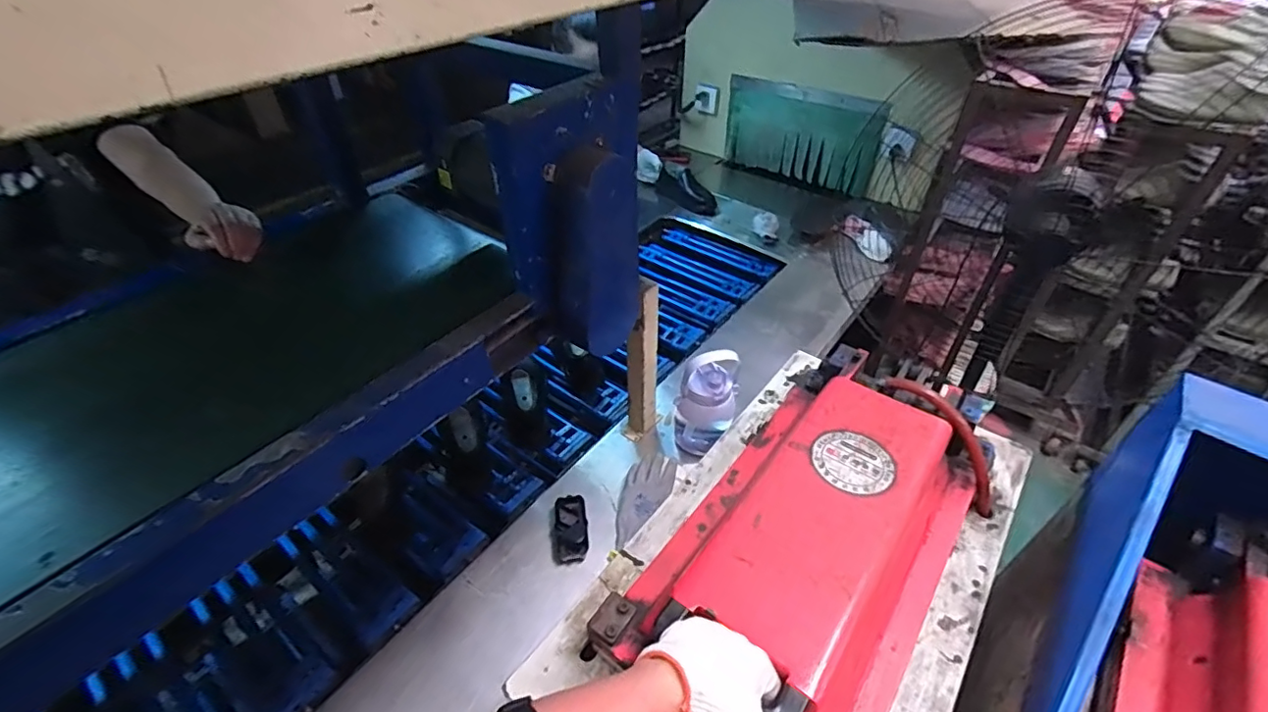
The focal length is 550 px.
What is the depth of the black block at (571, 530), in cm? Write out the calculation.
Edge pixels: (567, 495), (570, 564)
True span: about 11.3 cm
Apparent span = sqrt((570 - 567)^2 + (564 - 495)^2) = 69 px
Depth = focal length * true span / apparent span = 550 * 11.3 / 69 = 90.1 cm
